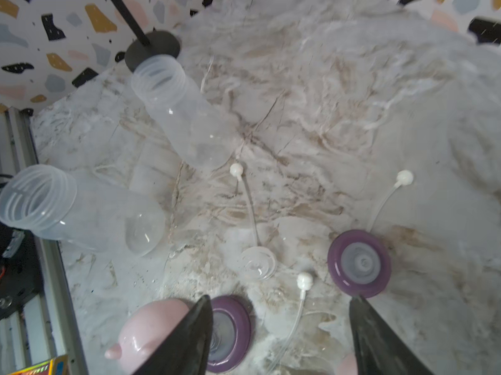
(1) how far ahead of the gripper tips is the bottle at (202, 137) along its axis
No need to be exact. Write numbers in words.
Solution: eight inches
(2) How far apart sideways are the gripper tips and the bottle at (202, 137), and in what direction? No need to be exact. Write numbers in words.
Solution: left by four inches
